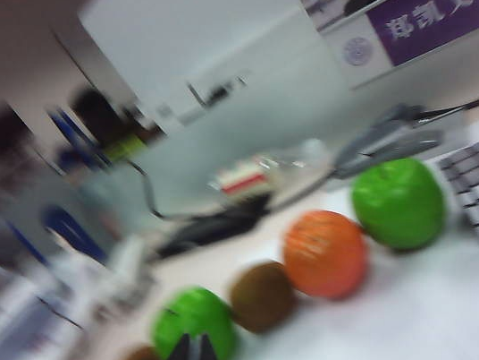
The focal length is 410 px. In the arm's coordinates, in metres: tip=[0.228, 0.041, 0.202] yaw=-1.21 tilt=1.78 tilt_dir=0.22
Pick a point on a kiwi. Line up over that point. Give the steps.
Kiwi: at (264, 298)
Spot straight below the gripper: below the image
Gap right in the image: about -0.057 m
Gap up in the image: about 0.254 m
Image right, in the arm's axes = (cos(yaw), sin(yaw)) = (cos(-1.21), sin(-1.21)) = (0.353, -0.936)
Image up, in the arm's axes = (-sin(yaw), cos(yaw)) = (0.936, 0.353)
Move = gap right * image right + gap up * image up = -0.057 * (0.353, -0.936) + 0.254 * (0.936, 0.353) = (0.218, 0.143) m
Target = tip + move = (0.228, 0.041) + (0.218, 0.143) = (0.446, 0.184) m
Length of the move = sqrt(0.218^2 + 0.143^2) = 0.261 m
Lined up already (within 0.02 m)? 0.261 >= 0.02, so no
